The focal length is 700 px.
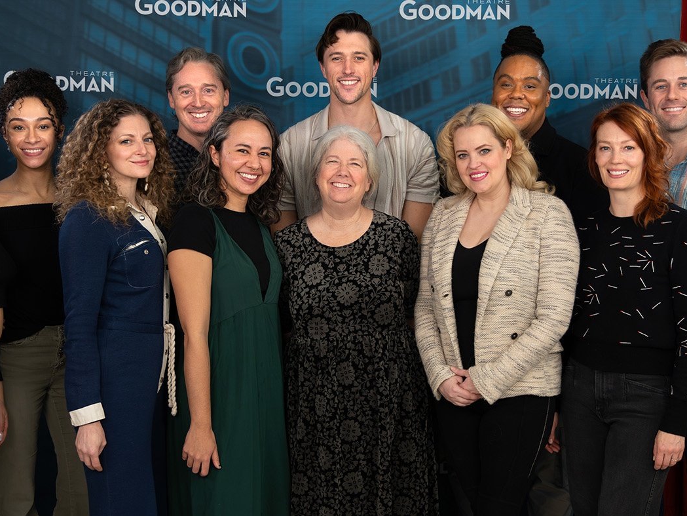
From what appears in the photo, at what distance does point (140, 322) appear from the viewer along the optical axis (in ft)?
7.13

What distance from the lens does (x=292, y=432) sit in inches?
96.7

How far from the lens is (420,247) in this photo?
2.63 meters

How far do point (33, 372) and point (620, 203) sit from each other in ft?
7.27

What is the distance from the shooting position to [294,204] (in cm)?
309

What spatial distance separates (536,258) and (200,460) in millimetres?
1290

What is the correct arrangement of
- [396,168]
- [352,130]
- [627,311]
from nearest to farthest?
1. [627,311]
2. [352,130]
3. [396,168]

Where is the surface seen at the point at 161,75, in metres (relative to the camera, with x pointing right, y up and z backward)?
(-0.95, 0.95, -3.60)

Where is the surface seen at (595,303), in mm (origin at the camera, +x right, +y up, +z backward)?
(812, -148, -2285)

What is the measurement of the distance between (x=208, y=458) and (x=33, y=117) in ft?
4.94

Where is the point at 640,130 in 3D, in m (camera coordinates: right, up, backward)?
(0.95, 0.41, -2.28)

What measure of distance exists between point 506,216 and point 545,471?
136 centimetres

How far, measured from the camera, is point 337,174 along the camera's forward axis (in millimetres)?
2482

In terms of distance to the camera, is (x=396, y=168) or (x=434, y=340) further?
(x=396, y=168)

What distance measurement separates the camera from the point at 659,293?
7.17ft

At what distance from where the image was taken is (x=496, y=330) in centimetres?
233

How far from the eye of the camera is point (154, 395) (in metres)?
2.22

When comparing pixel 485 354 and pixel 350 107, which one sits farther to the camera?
pixel 350 107

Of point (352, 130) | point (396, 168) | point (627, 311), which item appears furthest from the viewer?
point (396, 168)

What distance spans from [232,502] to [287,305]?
2.28ft

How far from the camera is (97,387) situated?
6.80 ft

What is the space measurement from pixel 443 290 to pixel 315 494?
0.83 meters

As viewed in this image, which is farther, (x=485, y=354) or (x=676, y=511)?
(x=676, y=511)
